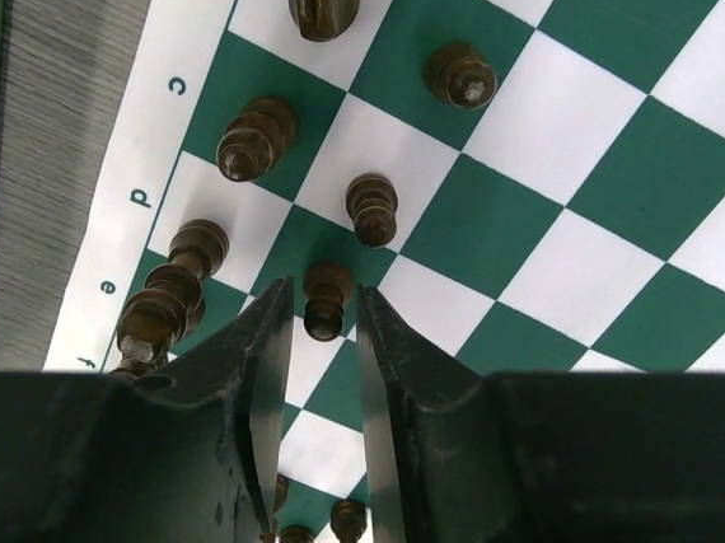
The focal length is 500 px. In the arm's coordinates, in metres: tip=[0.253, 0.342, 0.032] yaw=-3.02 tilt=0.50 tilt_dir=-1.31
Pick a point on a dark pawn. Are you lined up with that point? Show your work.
Dark pawn: at (327, 281)
Where the gripper would land: (321, 297)
Gap right in the picture ≈ 0.001 m
Gap up in the picture ≈ 0.003 m
Picture right, in the arm's axes = (cos(yaw), sin(yaw)) = (cos(-3.02), sin(-3.02)) = (-0.993, -0.121)
Picture up, in the arm's axes = (-sin(yaw), cos(yaw)) = (0.121, -0.993)
Move = gap right * picture right + gap up * picture up = 0.001 * (-0.993, -0.121) + 0.003 * (0.121, -0.993) = (-0.001, -0.003) m
Goal = tip + move = (0.253, 0.342) + (-0.001, -0.003) = (0.252, 0.339) m
Distance to move = sqrt((-0.001)^2 + (-0.003)^2) = 0.003 m
Lined up (within 0.02 m)? 0.003 < 0.02, so yes
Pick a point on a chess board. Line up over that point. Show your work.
Chess board: at (565, 243)
Where the gripper would land: (321, 297)
Gap right in the picture ≈ 0.074 m
Gap up in the picture ≈ 0.013 m
Picture right, in the arm's axes = (cos(yaw), sin(yaw)) = (cos(-3.02), sin(-3.02)) = (-0.993, -0.121)
Picture up, in the arm's axes = (-sin(yaw), cos(yaw)) = (0.121, -0.993)
Move = gap right * picture right + gap up * picture up = 0.074 * (-0.993, -0.121) + 0.013 * (0.121, -0.993) = (-0.072, -0.022) m
Goal = tip + move = (0.253, 0.342) + (-0.072, -0.022) = (0.181, 0.320) m
Distance to move = sqrt((-0.072)^2 + (-0.022)^2) = 0.075 m
Lined up to begin with (within 0.02 m)? 0.075 >= 0.02, so no
